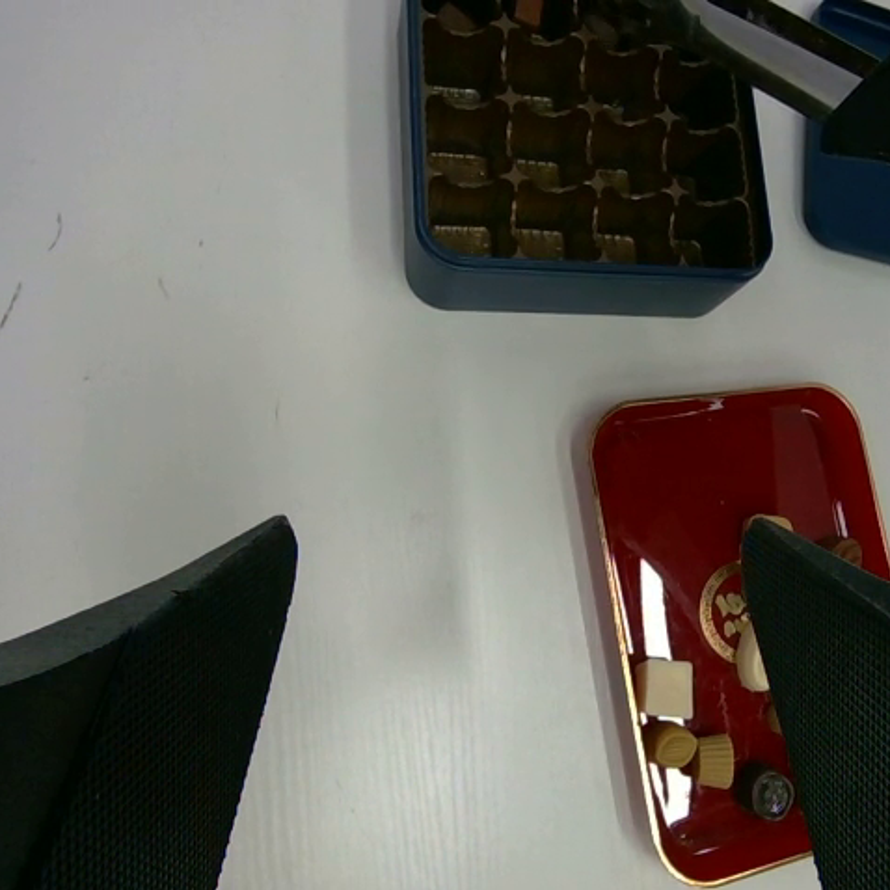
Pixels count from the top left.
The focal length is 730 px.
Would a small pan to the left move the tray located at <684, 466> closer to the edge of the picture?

yes

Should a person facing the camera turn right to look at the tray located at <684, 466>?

no

